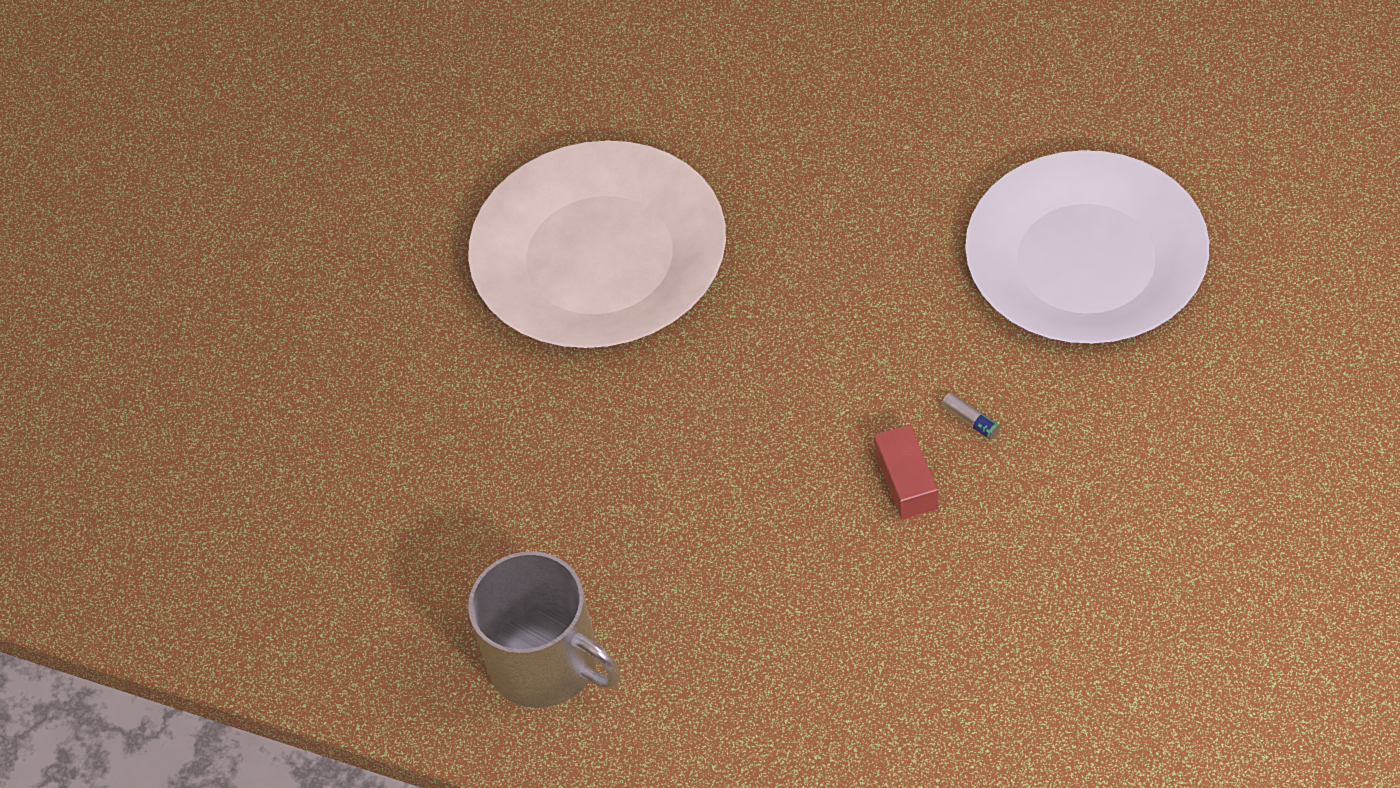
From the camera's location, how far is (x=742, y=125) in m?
2.343

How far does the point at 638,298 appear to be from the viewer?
2.243m

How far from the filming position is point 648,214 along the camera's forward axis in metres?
2.292

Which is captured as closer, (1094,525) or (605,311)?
(1094,525)

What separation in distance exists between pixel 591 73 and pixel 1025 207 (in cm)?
41.8

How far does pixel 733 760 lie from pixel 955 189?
1.852 ft

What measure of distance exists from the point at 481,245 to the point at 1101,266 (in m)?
0.522

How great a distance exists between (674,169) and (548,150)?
123 millimetres

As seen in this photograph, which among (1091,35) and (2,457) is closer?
(2,457)

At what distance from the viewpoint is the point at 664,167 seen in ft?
7.550

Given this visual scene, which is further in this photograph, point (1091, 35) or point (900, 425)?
point (1091, 35)

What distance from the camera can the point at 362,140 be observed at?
7.785 ft

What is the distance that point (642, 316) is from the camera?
2.223 meters

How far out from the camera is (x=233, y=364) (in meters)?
2.248

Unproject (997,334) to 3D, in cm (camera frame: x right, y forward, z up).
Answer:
(24.4, 219.4, 4.9)

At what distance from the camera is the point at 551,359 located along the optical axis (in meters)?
2.221

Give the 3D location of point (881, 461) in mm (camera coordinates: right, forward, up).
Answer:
(144, 2117, -53)
